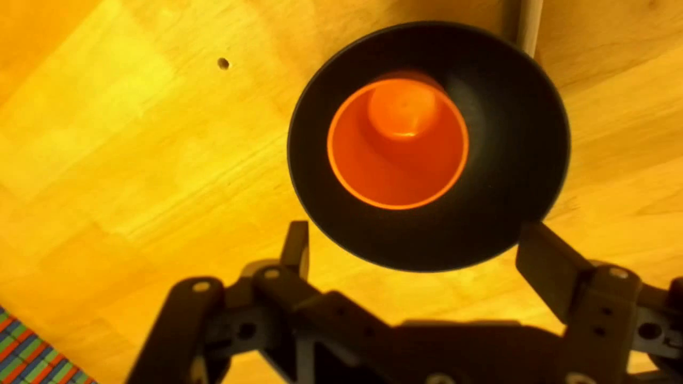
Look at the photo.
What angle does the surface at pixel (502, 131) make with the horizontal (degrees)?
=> 47 degrees
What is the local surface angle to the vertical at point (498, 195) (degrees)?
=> 21 degrees
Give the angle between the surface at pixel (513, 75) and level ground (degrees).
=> 66 degrees
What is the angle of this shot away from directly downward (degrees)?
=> 34 degrees
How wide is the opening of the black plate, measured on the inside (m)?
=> 0.16 m
